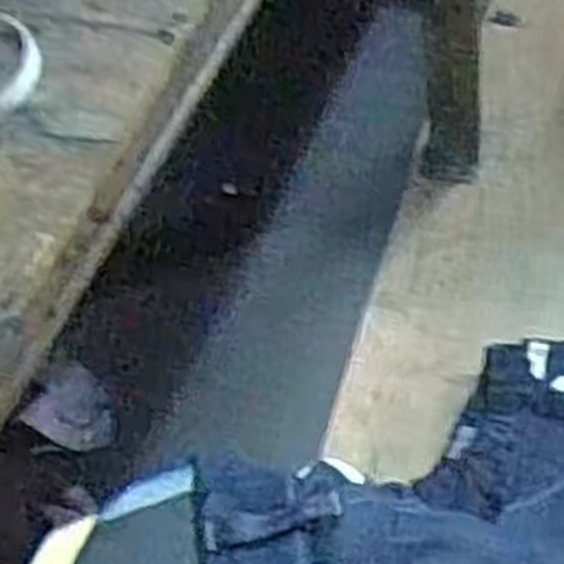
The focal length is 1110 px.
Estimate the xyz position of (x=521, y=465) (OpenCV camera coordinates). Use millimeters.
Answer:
(288, 221, 1308)

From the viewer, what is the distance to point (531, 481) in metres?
1.297

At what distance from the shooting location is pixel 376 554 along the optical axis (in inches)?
16.07

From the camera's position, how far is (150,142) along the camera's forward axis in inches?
24.27

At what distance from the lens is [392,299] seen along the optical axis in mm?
1490

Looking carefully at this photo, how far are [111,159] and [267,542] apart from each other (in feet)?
0.867

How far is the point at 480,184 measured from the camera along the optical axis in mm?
1636

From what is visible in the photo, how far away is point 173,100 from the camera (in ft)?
2.114

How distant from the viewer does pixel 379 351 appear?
4.781ft

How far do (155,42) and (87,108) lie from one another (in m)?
0.062

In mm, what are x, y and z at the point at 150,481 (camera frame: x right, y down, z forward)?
(-52, 80, 446)

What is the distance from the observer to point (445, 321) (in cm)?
147.7

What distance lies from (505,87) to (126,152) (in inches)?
44.55

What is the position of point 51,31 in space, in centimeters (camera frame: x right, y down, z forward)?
(-13.3, -14.5, 66.8)

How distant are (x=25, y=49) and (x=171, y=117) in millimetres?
96

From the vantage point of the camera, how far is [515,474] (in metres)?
1.301

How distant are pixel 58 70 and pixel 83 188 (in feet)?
0.311

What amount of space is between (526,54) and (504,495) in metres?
0.704
